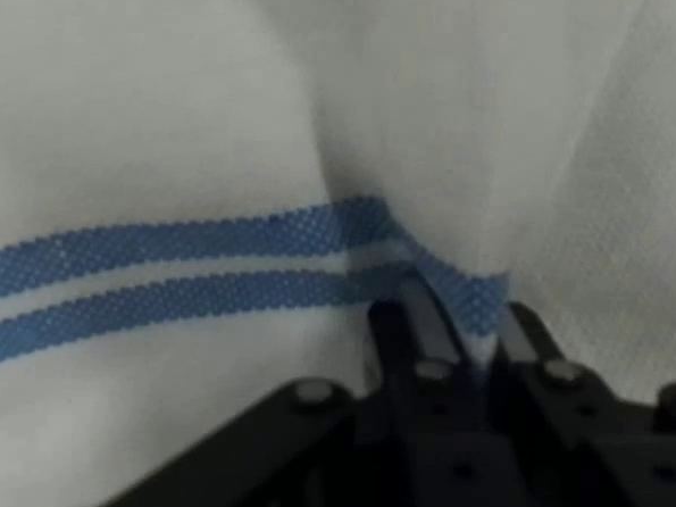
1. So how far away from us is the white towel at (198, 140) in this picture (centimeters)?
around 16.3 centimeters
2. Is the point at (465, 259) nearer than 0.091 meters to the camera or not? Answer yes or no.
no
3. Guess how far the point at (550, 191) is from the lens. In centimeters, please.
around 16.5 centimeters
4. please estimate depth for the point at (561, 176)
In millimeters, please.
around 166 millimeters
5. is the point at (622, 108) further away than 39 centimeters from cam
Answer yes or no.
no
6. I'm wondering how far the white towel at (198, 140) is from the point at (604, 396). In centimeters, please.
around 8.8 centimeters
